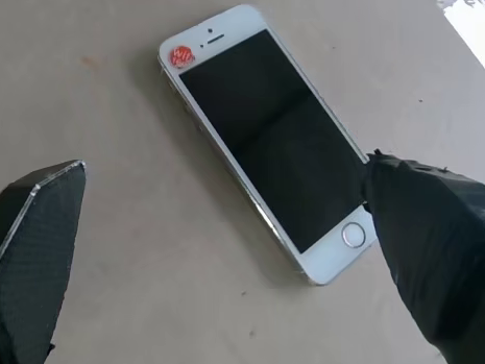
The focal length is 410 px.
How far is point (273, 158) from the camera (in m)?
0.175
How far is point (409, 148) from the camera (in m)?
0.194
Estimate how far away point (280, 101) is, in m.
0.184
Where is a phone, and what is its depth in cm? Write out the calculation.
Pixel: (269, 134)
Edge pixels: (199, 23), (360, 255)
Apparent size = sqrt((360 - 199)^2 + (255 - 23)^2) = 282 px
True size: about 12.2 cm
Depth = focal length * true size / apparent size = 410 * 12.2 / 282 = 17.7 cm
